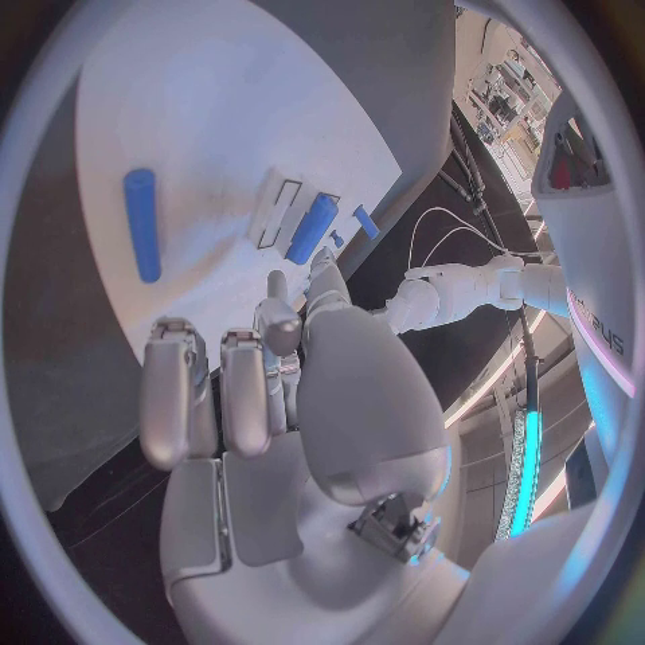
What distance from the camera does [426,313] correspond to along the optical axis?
32.9 cm

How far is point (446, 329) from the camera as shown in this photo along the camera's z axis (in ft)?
2.903

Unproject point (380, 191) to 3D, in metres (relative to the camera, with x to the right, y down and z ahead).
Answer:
(0.112, -0.182, 0.274)

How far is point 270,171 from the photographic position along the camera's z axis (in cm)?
10.7

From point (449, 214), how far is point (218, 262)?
81.2 centimetres

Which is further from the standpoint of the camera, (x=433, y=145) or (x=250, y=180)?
(x=433, y=145)

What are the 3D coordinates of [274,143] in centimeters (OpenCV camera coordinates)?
(-2.6, -8.9, 9.1)

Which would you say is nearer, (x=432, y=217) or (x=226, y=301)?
(x=226, y=301)

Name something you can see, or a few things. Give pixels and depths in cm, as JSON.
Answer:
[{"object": "blue cylinder", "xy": [312, 226], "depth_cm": 15.2}]

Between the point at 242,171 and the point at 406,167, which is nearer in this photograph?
the point at 242,171

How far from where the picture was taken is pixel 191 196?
78 mm

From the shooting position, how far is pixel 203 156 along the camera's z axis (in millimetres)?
67

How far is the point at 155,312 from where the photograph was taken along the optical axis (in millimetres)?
112

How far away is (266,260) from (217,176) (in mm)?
113

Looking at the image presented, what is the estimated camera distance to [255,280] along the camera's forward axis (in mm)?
208

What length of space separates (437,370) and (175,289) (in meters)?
1.232

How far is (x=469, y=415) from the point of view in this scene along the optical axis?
80.99 inches

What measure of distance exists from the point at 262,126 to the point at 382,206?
0.343 m
